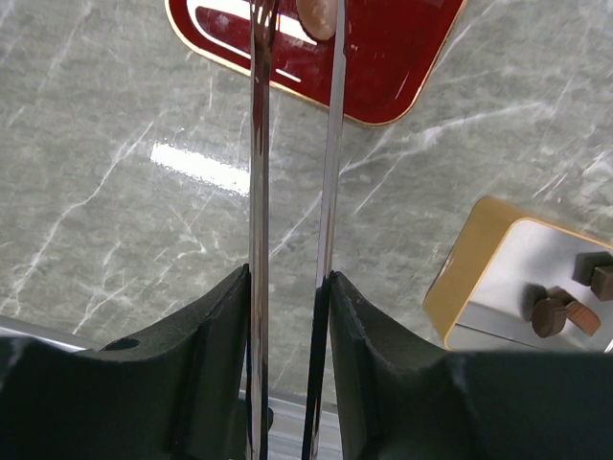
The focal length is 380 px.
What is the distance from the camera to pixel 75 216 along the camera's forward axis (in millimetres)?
288

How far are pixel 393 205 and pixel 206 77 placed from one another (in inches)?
6.49

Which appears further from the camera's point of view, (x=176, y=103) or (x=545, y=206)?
(x=545, y=206)

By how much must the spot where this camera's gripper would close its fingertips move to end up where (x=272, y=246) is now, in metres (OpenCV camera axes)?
(-0.020, -0.006, 0.153)

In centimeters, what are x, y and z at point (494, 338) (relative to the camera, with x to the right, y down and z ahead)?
(17.4, 9.7, 34.1)

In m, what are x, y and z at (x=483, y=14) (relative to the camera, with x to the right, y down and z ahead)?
(0.118, -0.144, 0.246)

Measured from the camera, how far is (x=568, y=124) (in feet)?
0.898

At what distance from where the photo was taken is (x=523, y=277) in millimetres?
318

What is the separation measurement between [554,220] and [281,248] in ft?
0.731

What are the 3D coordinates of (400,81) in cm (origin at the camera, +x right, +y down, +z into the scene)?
(6.6, -10.3, 25.6)

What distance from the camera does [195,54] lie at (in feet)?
0.817

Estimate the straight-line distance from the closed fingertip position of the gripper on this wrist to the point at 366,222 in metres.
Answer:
0.160

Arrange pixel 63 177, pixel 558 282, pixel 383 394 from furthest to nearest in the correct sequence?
1. pixel 558 282
2. pixel 63 177
3. pixel 383 394

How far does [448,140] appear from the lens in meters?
0.275

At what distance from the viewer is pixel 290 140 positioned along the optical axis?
27.2 cm

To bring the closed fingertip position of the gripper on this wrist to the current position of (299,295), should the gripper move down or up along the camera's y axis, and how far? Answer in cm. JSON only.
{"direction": "down", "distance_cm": 3.6}

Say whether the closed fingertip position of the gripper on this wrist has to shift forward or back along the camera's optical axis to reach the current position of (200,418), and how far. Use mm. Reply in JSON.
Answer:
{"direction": "back", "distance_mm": 70}

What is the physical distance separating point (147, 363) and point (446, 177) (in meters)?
0.273

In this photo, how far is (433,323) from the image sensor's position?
0.998 feet

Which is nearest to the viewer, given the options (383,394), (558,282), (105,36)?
(383,394)

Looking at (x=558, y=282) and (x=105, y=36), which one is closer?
(x=105, y=36)

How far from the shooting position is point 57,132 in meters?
0.265

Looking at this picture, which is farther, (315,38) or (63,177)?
(63,177)

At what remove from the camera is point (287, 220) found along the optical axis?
29.5 cm

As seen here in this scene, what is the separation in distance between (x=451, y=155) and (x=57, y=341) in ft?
1.187

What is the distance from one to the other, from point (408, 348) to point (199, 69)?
241 millimetres

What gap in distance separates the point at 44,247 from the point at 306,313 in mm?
220
